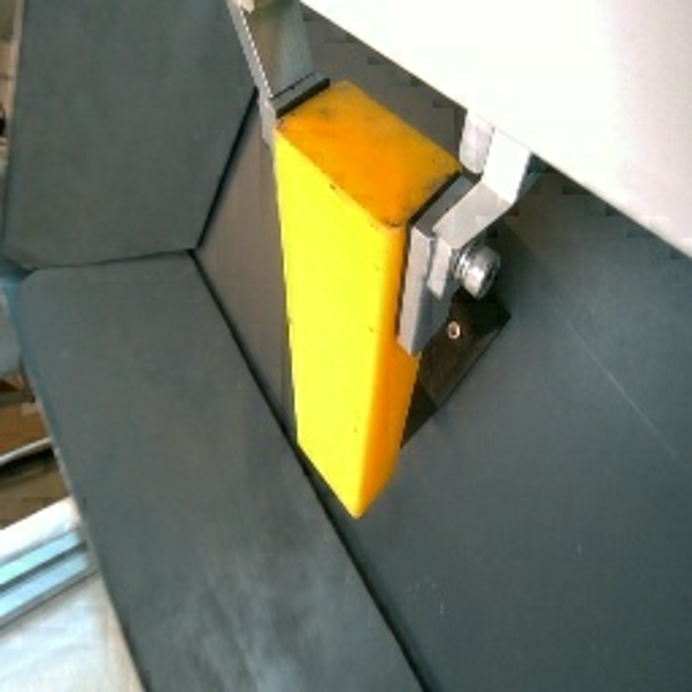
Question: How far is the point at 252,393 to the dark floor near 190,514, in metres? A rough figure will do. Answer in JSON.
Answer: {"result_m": 0.11}

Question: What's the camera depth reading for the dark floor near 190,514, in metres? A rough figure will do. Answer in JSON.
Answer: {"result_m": 0.42}

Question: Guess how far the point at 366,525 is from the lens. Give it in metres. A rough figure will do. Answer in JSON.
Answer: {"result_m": 0.40}

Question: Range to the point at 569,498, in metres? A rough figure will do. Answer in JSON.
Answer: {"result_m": 0.29}

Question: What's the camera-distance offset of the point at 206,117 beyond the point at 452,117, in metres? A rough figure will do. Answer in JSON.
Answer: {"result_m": 0.12}

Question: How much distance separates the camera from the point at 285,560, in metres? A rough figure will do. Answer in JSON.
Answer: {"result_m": 0.41}

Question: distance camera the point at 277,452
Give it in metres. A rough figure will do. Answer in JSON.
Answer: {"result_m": 0.43}

